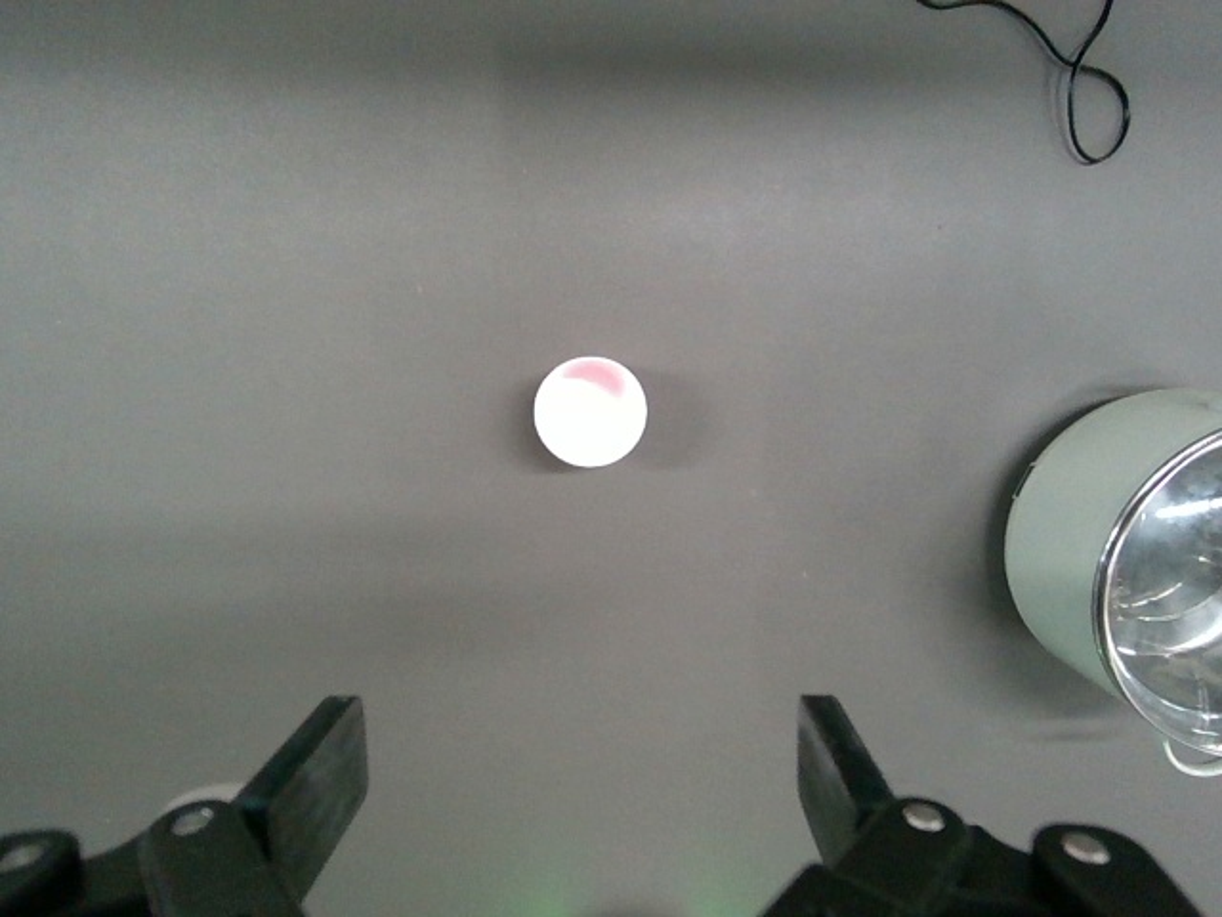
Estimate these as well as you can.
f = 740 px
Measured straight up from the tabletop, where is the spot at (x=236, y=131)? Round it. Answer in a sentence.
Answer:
It's 0 centimetres up.
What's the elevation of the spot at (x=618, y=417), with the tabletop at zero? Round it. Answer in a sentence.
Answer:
Its height is 2 centimetres.
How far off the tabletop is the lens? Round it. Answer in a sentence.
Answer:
The camera is at 58 centimetres.
